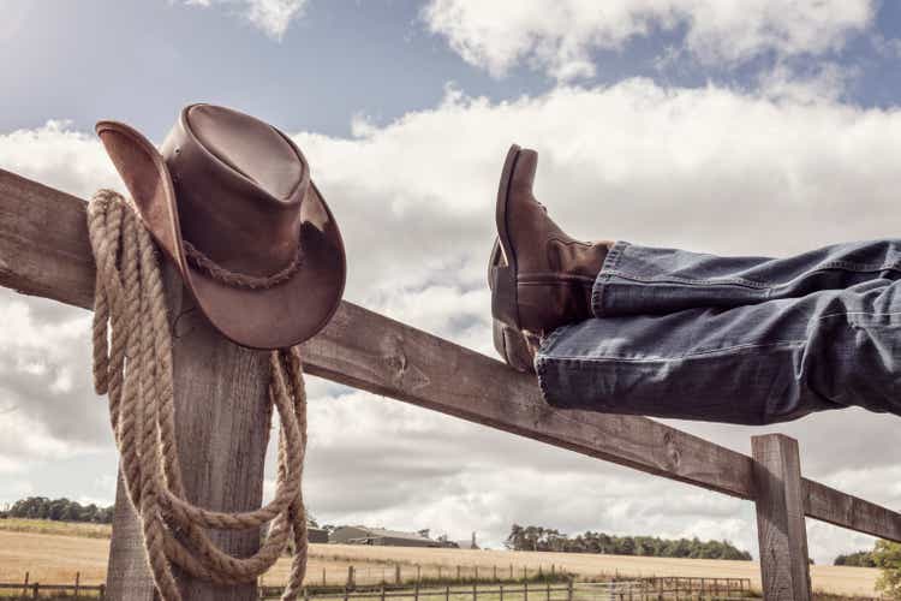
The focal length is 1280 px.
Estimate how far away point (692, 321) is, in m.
1.60
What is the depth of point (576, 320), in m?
1.71
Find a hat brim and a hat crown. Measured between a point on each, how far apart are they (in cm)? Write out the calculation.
Hat brim: at (216, 297), depth ≈ 142.6 cm
Hat crown: at (237, 189), depth ≈ 140.9 cm
Gap across the image ≈ 12.2 cm
Depth gap = 142.6 - 140.9 = 1.7 cm
Total distance = √(gap across the image² + depth gap²) = √(12.2² + 1.7²) = 12.3 cm
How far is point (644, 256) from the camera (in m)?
1.67
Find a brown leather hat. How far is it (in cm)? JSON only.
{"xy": [236, 222], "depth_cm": 142.3}
